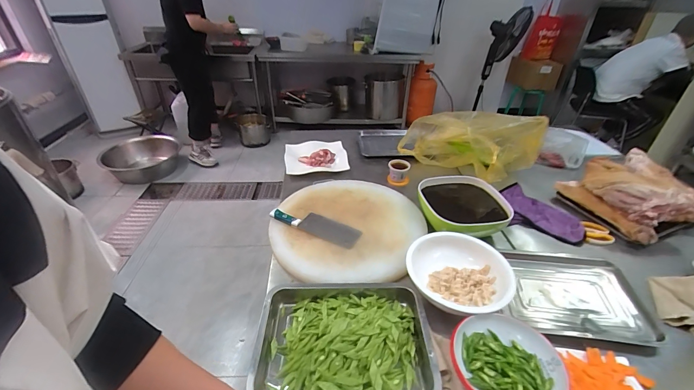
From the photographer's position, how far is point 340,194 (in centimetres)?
109.1

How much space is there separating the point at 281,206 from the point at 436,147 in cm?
73.5

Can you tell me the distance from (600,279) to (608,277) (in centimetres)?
2.0

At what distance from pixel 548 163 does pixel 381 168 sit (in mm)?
706

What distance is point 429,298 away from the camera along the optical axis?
71.9 cm

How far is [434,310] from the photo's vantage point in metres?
0.735

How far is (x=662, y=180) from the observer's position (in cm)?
98.9

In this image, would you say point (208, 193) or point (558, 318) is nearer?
point (558, 318)

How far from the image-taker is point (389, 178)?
120.5 cm

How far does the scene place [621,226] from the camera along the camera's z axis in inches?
37.70

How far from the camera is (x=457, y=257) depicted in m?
0.834

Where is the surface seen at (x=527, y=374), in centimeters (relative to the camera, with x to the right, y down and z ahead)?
(33.6, 33.5, 60.4)

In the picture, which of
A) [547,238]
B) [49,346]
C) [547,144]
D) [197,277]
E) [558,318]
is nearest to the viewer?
[49,346]

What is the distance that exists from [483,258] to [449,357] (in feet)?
0.933

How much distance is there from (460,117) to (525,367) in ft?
2.686

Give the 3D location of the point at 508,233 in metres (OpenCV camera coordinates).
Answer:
(0.516, 0.124, 1.037)

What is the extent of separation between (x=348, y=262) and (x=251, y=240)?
1466mm

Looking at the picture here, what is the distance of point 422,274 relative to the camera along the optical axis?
2.688 ft

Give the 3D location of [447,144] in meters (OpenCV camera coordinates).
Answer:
(0.429, -0.217, 1.390)

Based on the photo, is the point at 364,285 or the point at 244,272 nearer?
the point at 364,285

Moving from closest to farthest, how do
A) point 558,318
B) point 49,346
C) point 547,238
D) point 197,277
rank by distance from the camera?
point 49,346, point 558,318, point 547,238, point 197,277

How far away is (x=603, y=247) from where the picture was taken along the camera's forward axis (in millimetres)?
951
